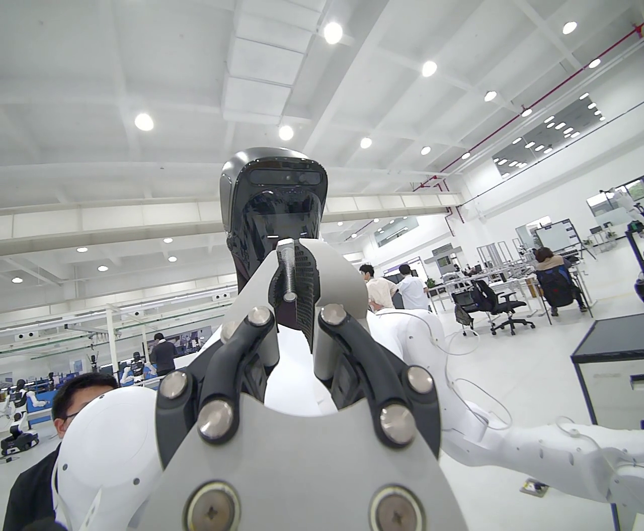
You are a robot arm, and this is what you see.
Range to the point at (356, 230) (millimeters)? 6397 mm
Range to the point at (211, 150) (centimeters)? 410.5 cm
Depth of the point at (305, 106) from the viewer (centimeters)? 400.3 cm
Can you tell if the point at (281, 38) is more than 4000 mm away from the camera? nope
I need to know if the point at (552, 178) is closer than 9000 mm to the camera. yep
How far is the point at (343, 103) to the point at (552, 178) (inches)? 157.4 in
